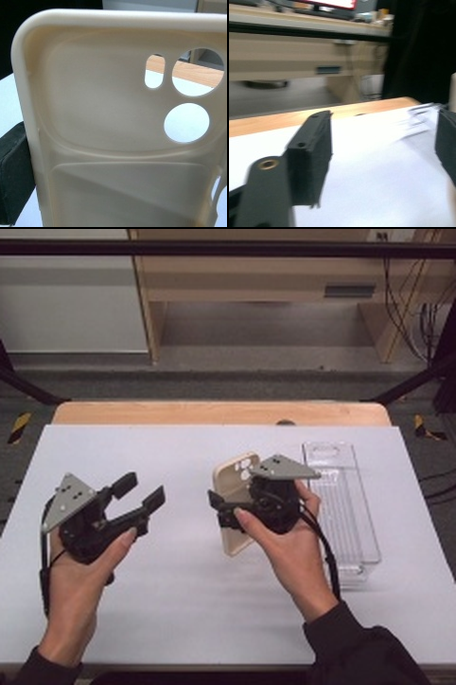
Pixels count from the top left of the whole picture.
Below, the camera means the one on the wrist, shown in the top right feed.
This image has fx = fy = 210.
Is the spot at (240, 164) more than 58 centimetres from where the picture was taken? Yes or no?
No.
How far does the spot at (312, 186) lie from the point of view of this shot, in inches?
Depth: 2.9 inches.
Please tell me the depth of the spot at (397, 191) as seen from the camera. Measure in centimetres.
It's about 32.6 centimetres away.
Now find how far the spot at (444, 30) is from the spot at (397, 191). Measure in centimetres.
About 122.8 centimetres.
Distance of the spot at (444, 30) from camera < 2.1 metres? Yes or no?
Yes.
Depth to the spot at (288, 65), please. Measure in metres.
About 1.475 metres.
